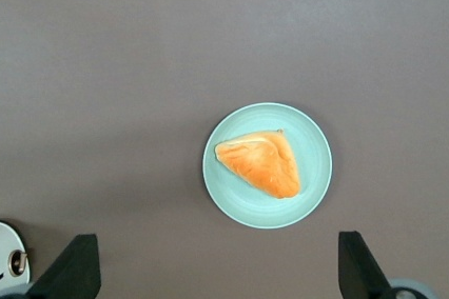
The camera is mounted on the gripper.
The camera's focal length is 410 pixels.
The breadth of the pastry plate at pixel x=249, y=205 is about 198 millimeters.
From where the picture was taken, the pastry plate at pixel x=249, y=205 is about 641 millimeters away.
